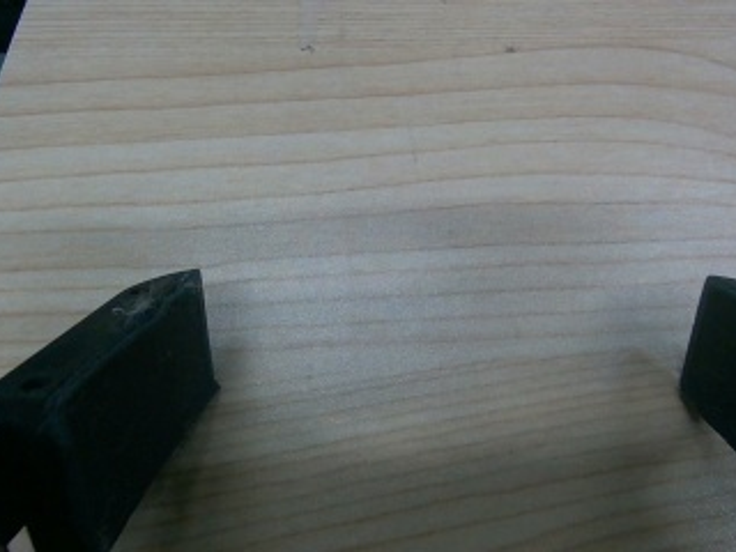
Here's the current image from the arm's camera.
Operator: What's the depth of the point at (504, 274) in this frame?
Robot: 10.5 centimetres from the camera.
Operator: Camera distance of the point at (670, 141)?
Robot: About 11.7 centimetres from the camera.
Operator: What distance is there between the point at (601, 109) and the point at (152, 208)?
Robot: Looks like 11.1 centimetres.
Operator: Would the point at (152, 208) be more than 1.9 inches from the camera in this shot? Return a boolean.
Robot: True
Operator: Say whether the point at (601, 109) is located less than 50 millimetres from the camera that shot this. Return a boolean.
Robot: False
